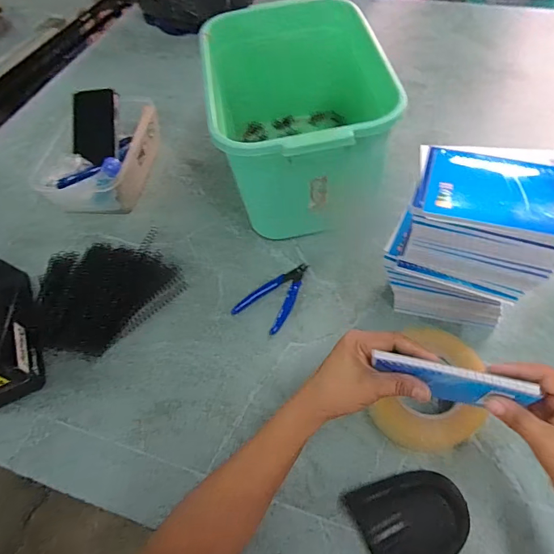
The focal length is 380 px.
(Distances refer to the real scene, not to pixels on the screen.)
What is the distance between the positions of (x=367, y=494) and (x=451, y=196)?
0.315 metres

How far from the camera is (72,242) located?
0.677 meters

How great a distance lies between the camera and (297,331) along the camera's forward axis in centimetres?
52.0

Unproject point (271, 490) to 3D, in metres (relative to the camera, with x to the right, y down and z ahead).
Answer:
(-0.004, 0.199, 0.346)

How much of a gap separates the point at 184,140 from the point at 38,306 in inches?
16.41

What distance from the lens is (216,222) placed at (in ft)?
2.156

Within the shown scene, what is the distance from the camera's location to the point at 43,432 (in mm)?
521

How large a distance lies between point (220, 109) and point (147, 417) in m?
0.421

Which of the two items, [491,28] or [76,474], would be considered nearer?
[76,474]

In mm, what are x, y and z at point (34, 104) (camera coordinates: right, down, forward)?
(-517, -369, 910)

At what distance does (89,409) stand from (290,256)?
34.4 centimetres

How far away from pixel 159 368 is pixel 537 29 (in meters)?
1.063

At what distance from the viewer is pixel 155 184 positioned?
731 millimetres

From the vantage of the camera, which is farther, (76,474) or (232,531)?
(76,474)

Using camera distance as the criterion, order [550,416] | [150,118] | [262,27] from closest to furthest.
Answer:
[550,416] < [262,27] < [150,118]

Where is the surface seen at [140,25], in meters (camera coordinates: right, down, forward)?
(-0.351, -0.652, 1.092)

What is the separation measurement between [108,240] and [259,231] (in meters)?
0.264

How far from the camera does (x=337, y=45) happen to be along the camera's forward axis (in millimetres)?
669

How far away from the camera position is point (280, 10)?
645 millimetres

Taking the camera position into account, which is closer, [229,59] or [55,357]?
[55,357]

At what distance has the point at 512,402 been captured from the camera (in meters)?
0.293

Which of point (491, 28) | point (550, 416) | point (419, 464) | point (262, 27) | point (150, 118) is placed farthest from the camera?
point (491, 28)

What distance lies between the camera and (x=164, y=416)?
1.613 ft
